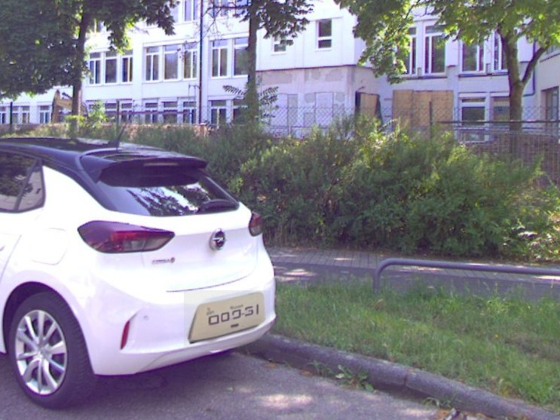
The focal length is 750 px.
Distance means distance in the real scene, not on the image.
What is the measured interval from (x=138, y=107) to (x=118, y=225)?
182ft

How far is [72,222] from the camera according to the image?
3.81 metres

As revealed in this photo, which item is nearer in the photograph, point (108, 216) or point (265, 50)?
point (108, 216)

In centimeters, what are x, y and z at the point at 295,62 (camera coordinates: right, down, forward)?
(87, -860, 4604)

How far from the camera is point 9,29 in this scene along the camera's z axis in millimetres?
12491

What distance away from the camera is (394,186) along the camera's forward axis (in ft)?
37.8

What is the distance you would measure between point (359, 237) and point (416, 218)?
0.86 metres

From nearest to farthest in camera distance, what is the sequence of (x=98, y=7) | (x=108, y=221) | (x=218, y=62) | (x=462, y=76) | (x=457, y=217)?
(x=108, y=221) → (x=457, y=217) → (x=98, y=7) → (x=462, y=76) → (x=218, y=62)

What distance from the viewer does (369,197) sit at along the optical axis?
11.6m

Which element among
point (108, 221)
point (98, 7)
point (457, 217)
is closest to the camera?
point (108, 221)

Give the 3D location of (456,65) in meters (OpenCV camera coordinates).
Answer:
(9.64, -7.89, 44.91)

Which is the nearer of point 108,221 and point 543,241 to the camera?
point 108,221

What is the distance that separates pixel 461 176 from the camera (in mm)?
11348

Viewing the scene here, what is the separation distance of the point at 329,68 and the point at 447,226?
35.0 meters

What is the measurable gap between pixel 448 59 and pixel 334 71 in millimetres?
6186

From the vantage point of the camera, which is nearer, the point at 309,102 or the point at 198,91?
the point at 309,102

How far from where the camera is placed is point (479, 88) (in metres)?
44.4

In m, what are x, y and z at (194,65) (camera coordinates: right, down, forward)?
(-6.16, -10.16, 54.48)

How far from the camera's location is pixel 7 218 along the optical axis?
13.1 ft

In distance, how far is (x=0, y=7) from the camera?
12.6 m

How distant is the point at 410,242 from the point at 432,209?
0.54m

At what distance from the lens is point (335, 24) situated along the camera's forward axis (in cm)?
4448

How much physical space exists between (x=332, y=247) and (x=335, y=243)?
27cm
